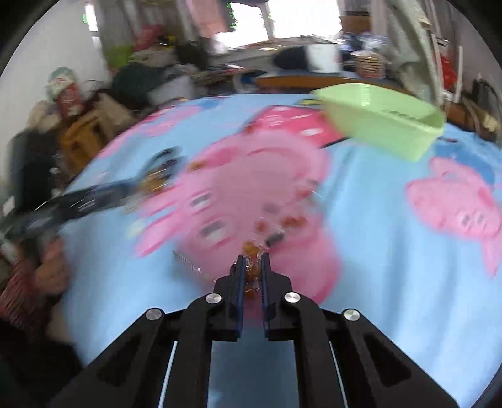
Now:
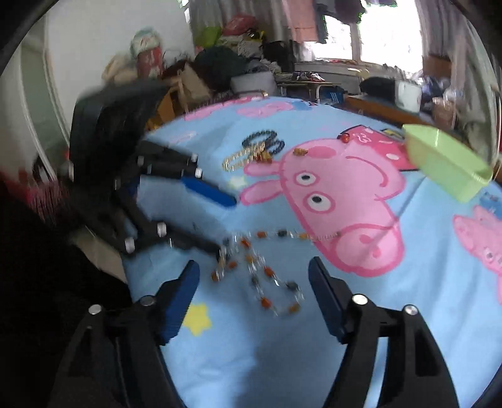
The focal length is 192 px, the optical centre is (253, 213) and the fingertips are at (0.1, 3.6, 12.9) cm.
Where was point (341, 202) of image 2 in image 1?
[246, 219]
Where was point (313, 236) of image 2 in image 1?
[214, 280]
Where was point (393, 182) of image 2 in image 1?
[314, 166]
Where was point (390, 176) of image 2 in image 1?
[310, 159]
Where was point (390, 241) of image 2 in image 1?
[318, 257]
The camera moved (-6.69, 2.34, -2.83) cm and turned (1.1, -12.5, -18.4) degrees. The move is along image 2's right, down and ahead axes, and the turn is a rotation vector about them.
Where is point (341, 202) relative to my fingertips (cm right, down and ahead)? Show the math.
Match in image 1: (246, 219)
Lens distortion: too large to triangulate
Depth ~ 18.6 cm
Right of the camera ~ 9.3 cm
Down from the camera ~ -1.2 cm
From the fingertips = (right, down, depth) - fingertips = (9.3, -1.2, 18.6) - (0.1, 3.6, 12.9) = (9.2, -4.8, 5.7) cm
If I closed now, would that point be between the fingertips? no
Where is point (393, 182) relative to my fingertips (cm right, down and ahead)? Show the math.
Match in image 1: (314, 166)
Lens distortion: too large to triangulate
Depth ~ 19.6 cm
Right of the camera ~ 18.0 cm
Down from the camera ~ -4.1 cm
From the fingertips = (right, down, depth) - fingertips = (18.0, -4.1, 19.6) - (0.1, 3.6, 12.9) = (17.9, -7.7, 6.7) cm
If I closed now, would that point be between the fingertips? no
